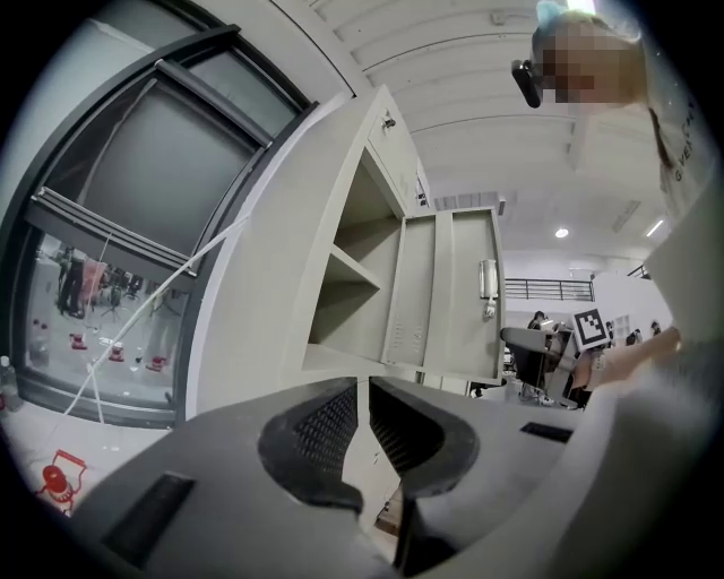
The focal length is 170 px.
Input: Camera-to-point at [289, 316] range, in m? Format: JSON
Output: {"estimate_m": 0.186}
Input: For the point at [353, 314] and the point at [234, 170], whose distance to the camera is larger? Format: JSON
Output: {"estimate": "point at [234, 170]"}
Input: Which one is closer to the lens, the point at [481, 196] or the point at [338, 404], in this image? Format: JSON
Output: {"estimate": "point at [338, 404]"}
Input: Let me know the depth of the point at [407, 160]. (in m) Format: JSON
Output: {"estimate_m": 0.539}
